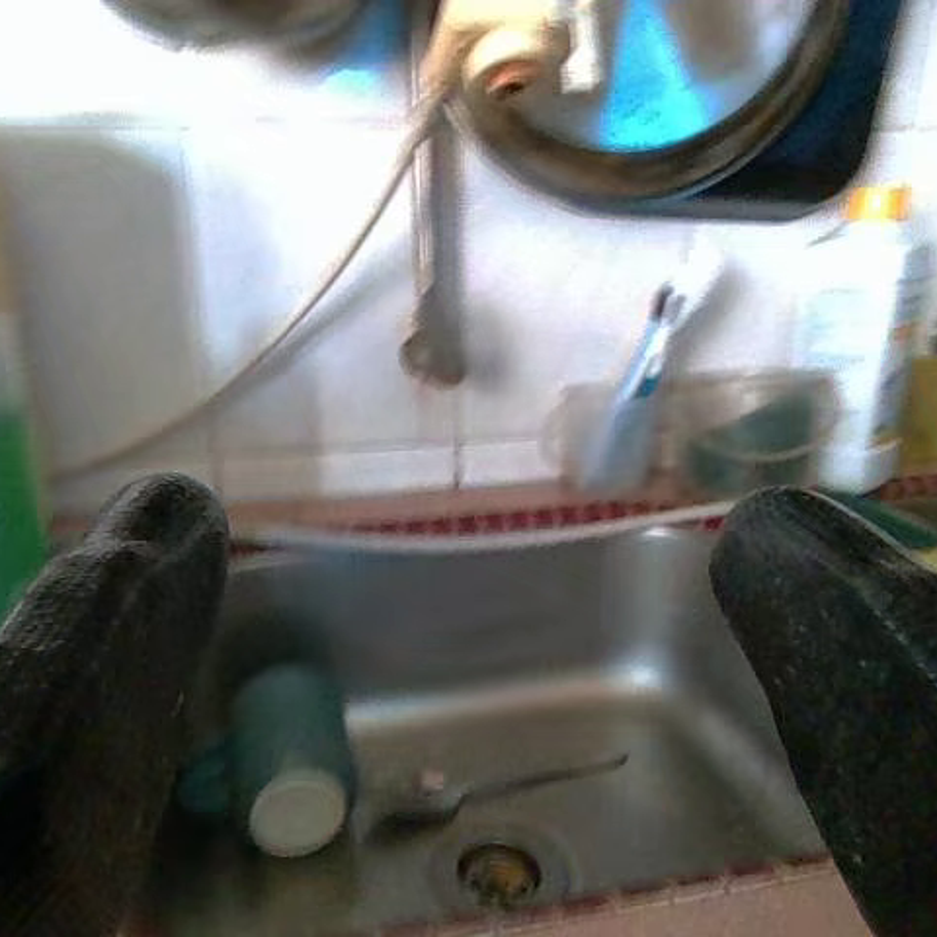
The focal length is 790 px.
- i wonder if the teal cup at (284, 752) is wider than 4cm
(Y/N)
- Y.
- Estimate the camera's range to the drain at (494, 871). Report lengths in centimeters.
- Around 47.2cm.
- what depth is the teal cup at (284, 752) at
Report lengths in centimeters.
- Around 46.5cm.
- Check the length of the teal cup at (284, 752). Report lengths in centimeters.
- Around 11.8cm.
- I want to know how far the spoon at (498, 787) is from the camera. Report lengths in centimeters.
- Around 53.3cm.
